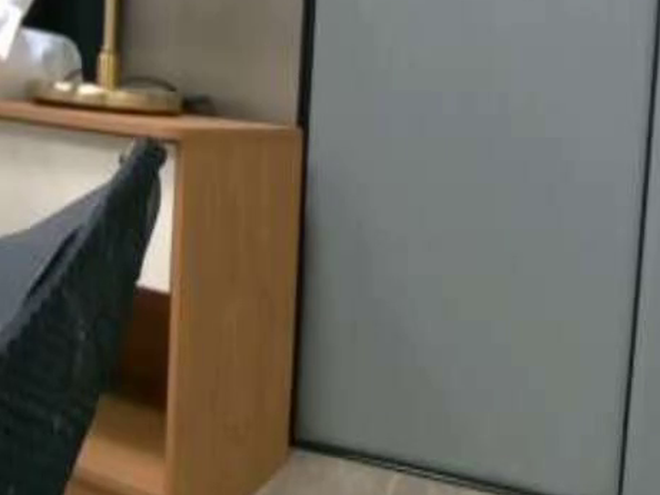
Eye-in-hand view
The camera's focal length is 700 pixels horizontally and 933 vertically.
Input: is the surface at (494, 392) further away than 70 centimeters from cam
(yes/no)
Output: yes
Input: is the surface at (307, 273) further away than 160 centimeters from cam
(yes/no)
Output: no
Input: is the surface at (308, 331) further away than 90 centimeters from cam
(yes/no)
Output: yes
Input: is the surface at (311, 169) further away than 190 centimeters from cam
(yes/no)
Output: no
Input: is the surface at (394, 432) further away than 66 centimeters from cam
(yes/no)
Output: yes
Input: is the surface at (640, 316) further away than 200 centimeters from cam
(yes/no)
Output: no
